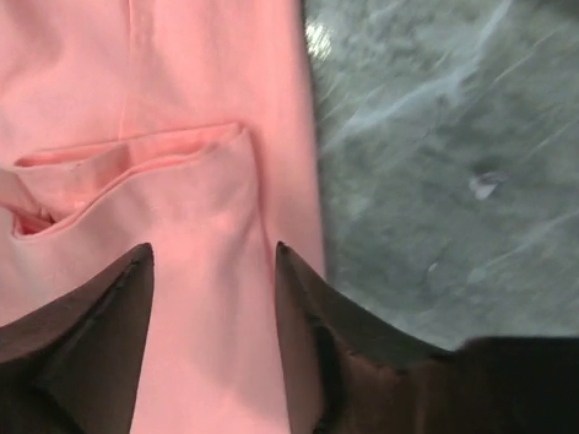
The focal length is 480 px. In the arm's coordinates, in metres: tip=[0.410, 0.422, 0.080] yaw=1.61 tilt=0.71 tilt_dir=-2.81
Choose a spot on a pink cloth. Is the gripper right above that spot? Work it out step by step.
Pink cloth: at (135, 52)
Spot straight below the gripper: (243, 222)
Gap right in the picture: about -0.044 m
Gap up in the picture: about 0.066 m
Picture right, in the arm's axes = (cos(yaw), sin(yaw)) = (cos(1.61), sin(1.61)) = (-0.039, 0.999)
Picture up, in the arm's axes = (-sin(yaw), cos(yaw)) = (-0.999, -0.039)
Move = gap right * picture right + gap up * picture up = -0.044 * (-0.039, 0.999) + 0.066 * (-0.999, -0.039) = (-0.064, -0.047) m
Target = tip + move = (0.410, 0.422) + (-0.064, -0.047) = (0.346, 0.375) m
Length of the move = sqrt((-0.064)^2 + (-0.047)^2) = 0.079 m
Lined up (within 0.02 m)? 0.079 >= 0.02, so no
